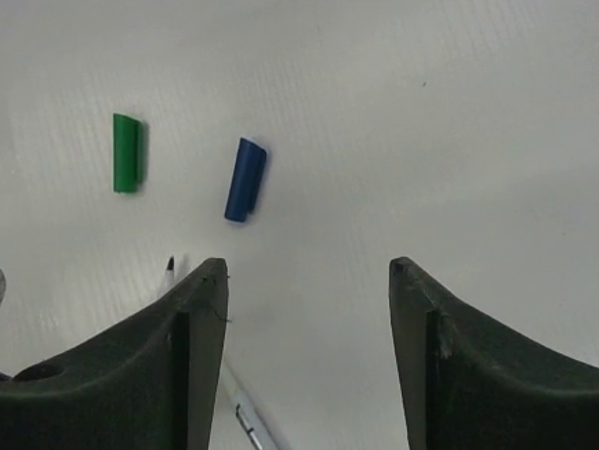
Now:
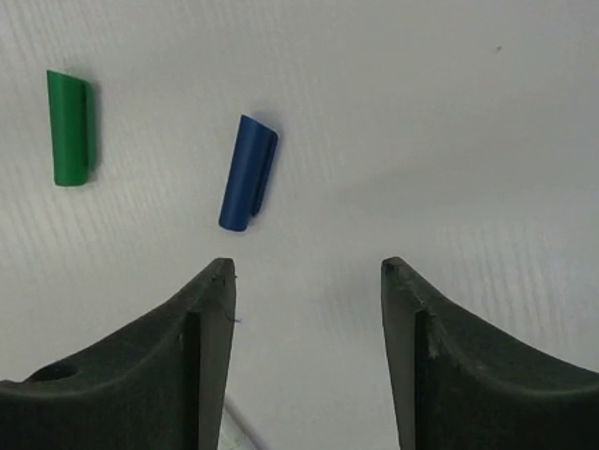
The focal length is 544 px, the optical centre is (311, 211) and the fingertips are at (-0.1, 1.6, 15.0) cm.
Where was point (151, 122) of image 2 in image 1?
[181, 148]
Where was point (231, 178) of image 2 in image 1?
[232, 184]
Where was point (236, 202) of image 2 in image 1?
[236, 200]
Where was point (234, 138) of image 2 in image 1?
[235, 154]
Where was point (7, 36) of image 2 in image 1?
[90, 94]
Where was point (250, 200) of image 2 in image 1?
[246, 200]
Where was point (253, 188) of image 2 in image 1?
[248, 191]
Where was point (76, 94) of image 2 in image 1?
[131, 129]
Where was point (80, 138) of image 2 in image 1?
[132, 160]
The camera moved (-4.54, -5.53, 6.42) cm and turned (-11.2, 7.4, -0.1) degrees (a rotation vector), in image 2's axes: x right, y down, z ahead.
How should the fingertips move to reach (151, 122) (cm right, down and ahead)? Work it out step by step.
In image 1: (181, 148)
Lens distortion: small
With the camera's turn undone = (181, 148) rotated by (11.2, -7.4, 0.1) degrees = (96, 31)
Shift in y = 31 - 122 = -91 px
Pixels from centre = 31 - 211 = -180 px
Depth = (focal length × move down - pixels from centre × move ahead) / shift = (544 × (-5.53) - (-180) × 6.42) / (-91) = (-3008.32 - (-1155.6)) / (-91) = -1852.72 / (-91) = 20.4 cm
Right of the camera = (x - centre x) × depth / focal length = (151 - 311) × 20.4 / 544 = -6.0 cm
Down from the camera = (y - centre y) × depth / focal length = (122 - 211) × 20.4 / 544 = -3.3 cm
Offset = (right, down, depth) - fingertips = (-6.0, -3.3, 20.4) - (-0.1, 1.6, 15.0) = (-5.9, -4.9, 5.4) cm
Would closing now pinch that exact spot? no
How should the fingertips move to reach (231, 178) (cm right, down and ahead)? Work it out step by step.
In image 1: (232, 184)
Lens distortion: small
With the camera's turn undone = (232, 184) rotated by (11.2, -7.4, 0.1) degrees = (155, 72)
Shift in y = 72 - 178 = -106 px
Pixels from centre = 72 - 211 = -139 px
Depth = (focal length × move down - pixels from centre × move ahead) / shift = (544 × (-5.53) - (-139) × 6.42) / (-106) = (-3008.32 - (-892.38)) / (-106) = -2115.94 / (-106) = 20.0 cm
Right of the camera = (x - centre x) × depth / focal length = (231 - 311) × 20.0 / 544 = -2.9 cm
Down from the camera = (y - centre y) × depth / focal length = (178 - 211) × 20.0 / 544 = -1.2 cm
Offset = (right, down, depth) - fingertips = (-2.9, -1.2, 20.0) - (-0.1, 1.6, 15.0) = (-2.8, -2.8, 5.0) cm
Would closing now pinch that exact spot? no
